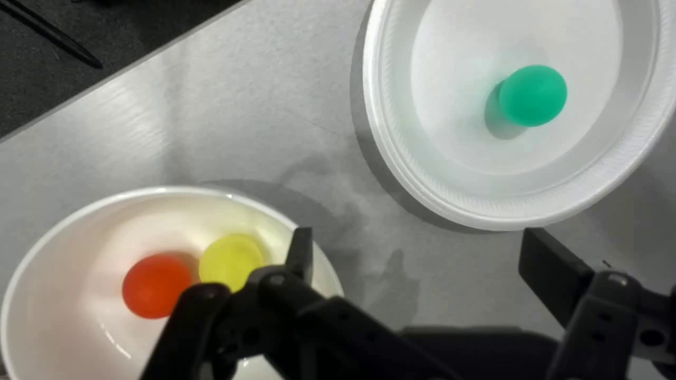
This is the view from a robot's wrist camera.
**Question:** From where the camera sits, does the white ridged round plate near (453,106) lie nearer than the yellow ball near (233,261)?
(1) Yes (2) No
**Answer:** 2

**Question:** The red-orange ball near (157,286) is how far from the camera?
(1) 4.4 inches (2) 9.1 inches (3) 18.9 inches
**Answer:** 2

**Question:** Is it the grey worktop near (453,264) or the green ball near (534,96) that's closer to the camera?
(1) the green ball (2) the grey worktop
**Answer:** 1

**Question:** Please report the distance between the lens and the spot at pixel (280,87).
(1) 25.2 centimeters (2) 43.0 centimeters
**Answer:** 1

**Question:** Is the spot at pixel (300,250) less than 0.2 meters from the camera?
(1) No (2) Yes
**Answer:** 2

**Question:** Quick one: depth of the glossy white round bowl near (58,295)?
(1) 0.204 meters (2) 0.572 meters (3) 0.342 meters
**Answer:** 1

